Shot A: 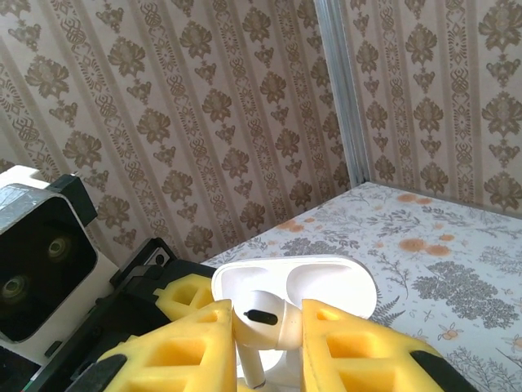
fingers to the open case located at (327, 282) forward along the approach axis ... 0.4 inches
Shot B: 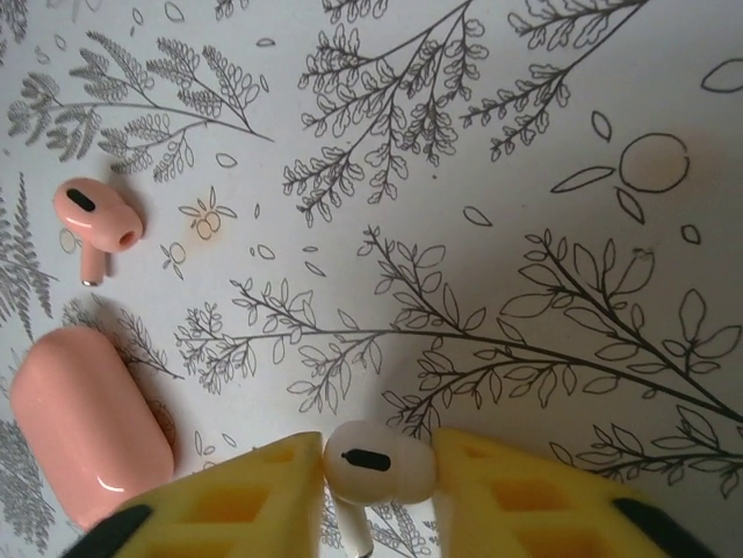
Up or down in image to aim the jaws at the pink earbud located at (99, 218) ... Up
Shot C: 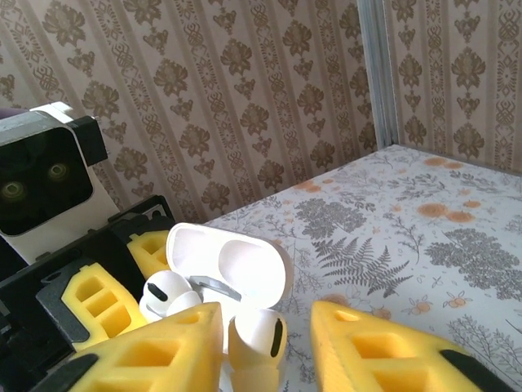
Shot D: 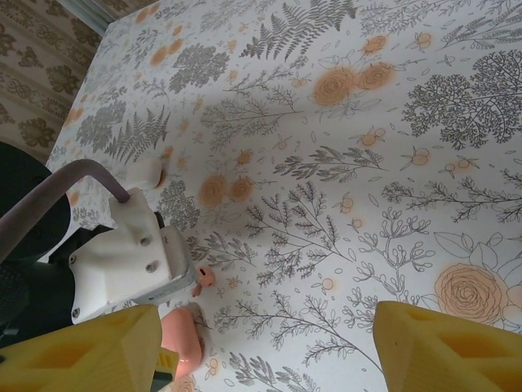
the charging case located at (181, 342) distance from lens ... 11.4 inches
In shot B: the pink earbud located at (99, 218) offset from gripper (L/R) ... 2.8 inches to the left
